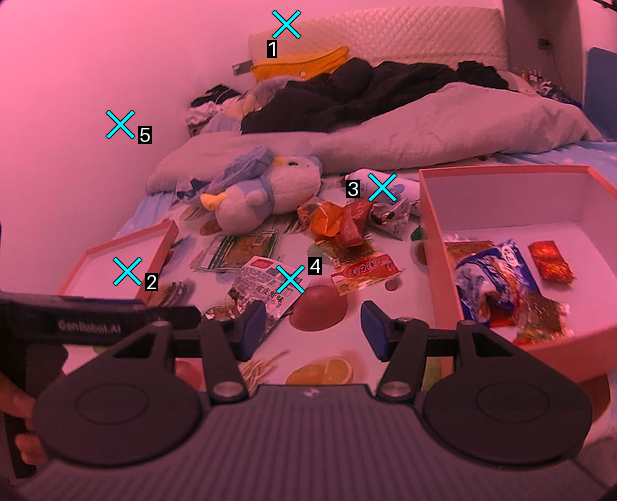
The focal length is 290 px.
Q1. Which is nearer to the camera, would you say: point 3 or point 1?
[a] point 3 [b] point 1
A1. [a] point 3

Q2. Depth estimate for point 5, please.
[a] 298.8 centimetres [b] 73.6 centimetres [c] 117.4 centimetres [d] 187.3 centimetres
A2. [c] 117.4 centimetres

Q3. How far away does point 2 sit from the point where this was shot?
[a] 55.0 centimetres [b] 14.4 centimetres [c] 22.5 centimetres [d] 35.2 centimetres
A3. [a] 55.0 centimetres

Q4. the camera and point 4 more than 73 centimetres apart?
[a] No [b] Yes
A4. [a] No

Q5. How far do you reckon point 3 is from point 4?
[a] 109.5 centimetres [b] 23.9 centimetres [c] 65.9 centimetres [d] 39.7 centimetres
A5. [b] 23.9 centimetres

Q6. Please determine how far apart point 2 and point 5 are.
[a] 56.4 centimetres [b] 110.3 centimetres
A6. [b] 110.3 centimetres

